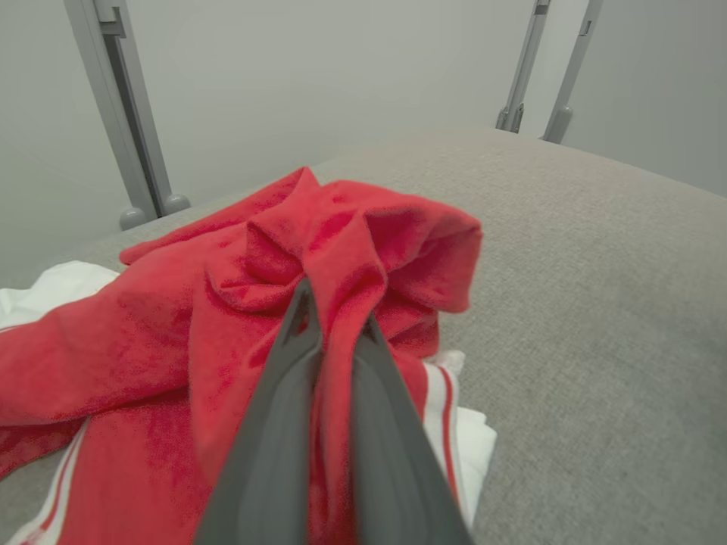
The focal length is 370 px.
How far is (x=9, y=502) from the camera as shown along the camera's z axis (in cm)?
13.2

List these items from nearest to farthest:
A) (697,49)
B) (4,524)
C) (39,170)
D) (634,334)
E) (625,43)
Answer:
1. (4,524)
2. (634,334)
3. (39,170)
4. (697,49)
5. (625,43)

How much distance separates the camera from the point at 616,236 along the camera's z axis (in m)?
0.309

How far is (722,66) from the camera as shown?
0.692 m

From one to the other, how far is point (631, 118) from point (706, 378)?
871 mm

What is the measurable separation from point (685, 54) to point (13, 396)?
1.073 metres

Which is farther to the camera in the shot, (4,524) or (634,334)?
(634,334)

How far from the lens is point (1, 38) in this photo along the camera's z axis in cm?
34.5

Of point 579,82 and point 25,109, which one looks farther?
point 579,82

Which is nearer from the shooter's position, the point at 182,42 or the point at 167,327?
the point at 167,327

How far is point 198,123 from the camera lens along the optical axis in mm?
536

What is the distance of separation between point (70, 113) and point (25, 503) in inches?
18.47

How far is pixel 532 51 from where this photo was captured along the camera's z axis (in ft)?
3.091

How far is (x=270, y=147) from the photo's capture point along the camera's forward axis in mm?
643

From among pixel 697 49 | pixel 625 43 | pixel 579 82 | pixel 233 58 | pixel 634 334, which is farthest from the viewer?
pixel 579 82

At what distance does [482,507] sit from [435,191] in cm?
27.3

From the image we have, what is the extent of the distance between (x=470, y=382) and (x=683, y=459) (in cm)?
9.4

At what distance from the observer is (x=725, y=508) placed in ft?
0.502

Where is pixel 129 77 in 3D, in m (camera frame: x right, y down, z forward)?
(-0.304, -0.254, 0.451)

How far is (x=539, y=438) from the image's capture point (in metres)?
0.171

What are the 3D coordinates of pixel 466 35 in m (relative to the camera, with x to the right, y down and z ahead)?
(0.234, -0.537, 0.834)

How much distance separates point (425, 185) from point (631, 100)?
30.16 inches

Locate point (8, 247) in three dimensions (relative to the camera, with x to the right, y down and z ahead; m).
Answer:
(-0.462, -0.032, 0.441)
